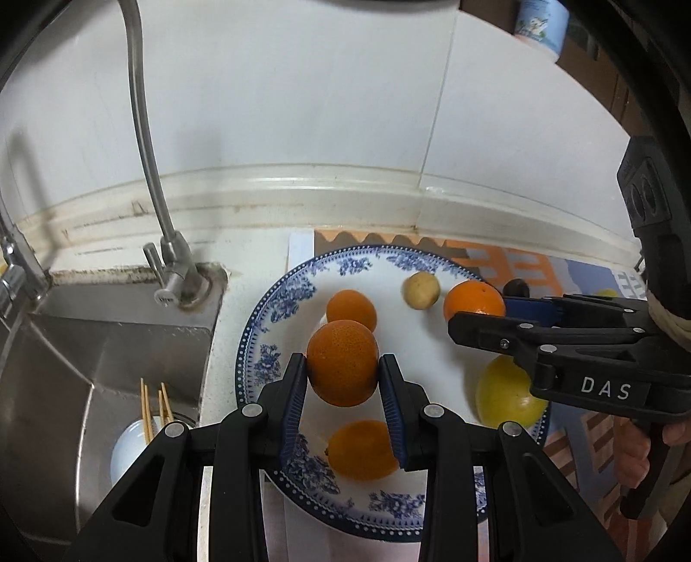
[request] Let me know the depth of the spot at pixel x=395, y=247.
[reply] 9.0in
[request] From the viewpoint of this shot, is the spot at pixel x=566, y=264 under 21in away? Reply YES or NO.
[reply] YES
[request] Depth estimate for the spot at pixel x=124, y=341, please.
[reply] 7.5in
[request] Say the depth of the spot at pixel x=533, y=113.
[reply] 7.0in
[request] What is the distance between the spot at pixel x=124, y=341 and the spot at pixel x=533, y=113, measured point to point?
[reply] 18.9in
